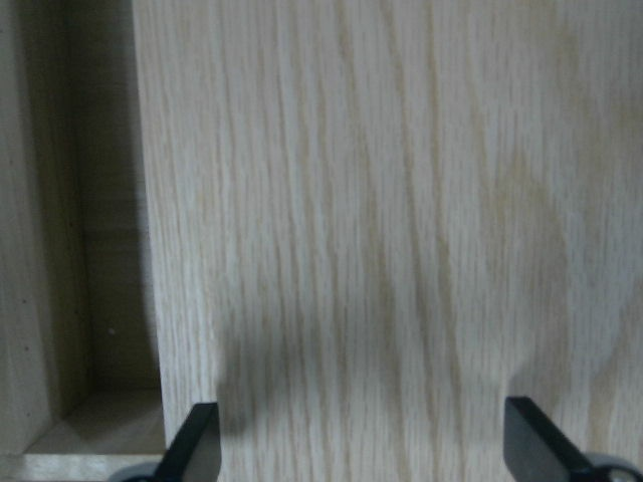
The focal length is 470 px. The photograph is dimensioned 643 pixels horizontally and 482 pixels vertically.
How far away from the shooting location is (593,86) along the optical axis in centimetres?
14.2

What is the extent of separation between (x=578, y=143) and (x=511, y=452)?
0.318 feet

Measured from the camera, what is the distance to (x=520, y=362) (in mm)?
151

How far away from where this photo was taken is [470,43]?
14.3 centimetres

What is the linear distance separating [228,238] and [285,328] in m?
0.04

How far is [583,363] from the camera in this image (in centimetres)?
15.0

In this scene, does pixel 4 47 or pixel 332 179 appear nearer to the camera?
pixel 332 179

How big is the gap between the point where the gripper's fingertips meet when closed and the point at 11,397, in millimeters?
134

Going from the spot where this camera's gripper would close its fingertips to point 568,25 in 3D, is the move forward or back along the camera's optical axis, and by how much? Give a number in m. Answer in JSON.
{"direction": "back", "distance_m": 0.021}

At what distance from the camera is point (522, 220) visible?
0.15m

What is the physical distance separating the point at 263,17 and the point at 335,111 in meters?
0.04

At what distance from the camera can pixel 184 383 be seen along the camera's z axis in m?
0.15

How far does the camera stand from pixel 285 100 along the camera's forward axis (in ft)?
0.48

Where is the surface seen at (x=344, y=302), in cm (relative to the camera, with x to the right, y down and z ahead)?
(0.7, 2.0, 15.3)

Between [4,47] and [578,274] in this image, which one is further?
[4,47]

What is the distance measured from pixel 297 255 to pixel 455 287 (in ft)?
0.17

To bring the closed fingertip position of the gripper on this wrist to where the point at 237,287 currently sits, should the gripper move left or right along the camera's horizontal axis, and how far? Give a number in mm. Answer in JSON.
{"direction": "left", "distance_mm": 40}

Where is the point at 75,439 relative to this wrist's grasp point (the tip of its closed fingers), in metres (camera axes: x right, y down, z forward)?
(-0.109, 0.019, 0.022)

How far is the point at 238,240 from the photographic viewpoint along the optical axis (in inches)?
6.00

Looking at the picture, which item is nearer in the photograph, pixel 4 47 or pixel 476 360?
pixel 476 360

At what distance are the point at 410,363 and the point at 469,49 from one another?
10.1cm

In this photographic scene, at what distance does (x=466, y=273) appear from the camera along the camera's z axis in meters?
0.15

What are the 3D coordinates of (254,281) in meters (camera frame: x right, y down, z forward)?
(-0.022, 0.013, 0.154)

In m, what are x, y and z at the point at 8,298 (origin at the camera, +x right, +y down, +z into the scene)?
(-0.123, 0.022, 0.182)

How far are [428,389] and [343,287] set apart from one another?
4.4cm
